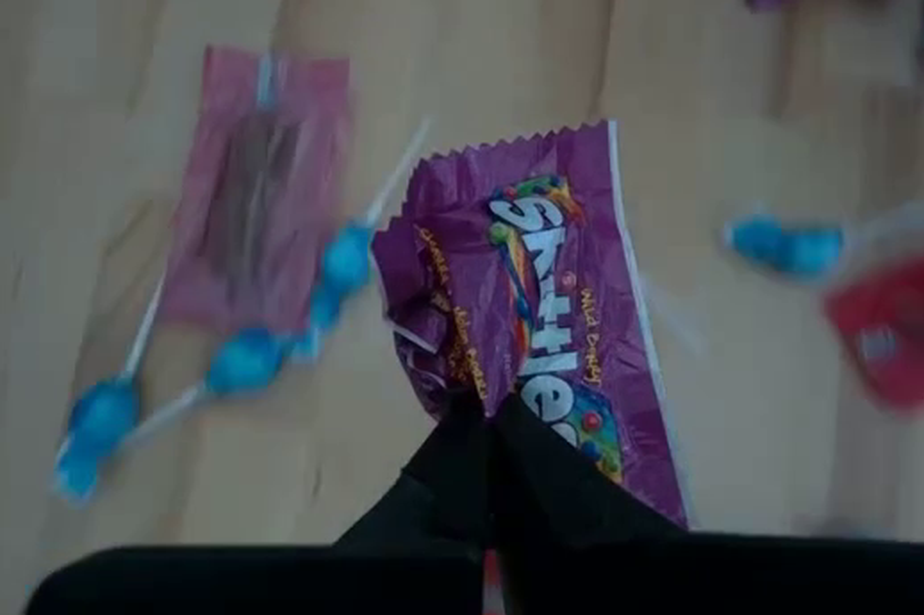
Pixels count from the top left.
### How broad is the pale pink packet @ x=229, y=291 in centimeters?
6

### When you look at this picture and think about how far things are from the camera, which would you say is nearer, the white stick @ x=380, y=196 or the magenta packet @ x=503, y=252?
magenta packet

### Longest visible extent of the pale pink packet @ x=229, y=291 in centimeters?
11

